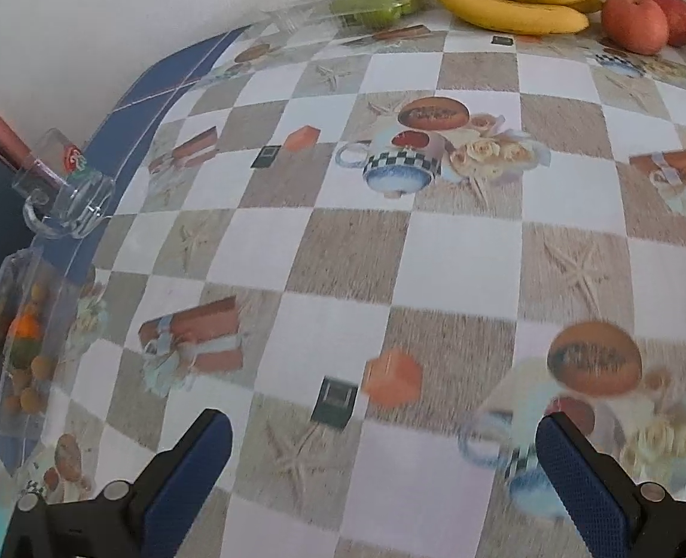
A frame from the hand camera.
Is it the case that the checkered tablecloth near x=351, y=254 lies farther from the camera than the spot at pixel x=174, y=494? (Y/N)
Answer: Y
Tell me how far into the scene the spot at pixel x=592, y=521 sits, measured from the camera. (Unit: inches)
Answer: That's 2.3 inches.
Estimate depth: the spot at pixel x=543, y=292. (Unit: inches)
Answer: The camera is 6.7 inches from the spot at pixel x=543, y=292.
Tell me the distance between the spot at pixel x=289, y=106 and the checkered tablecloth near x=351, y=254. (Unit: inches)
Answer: 6.9 inches or so.
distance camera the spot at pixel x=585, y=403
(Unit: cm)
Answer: 13.9 centimeters.
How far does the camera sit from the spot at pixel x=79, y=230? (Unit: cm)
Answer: About 34.5 centimeters.
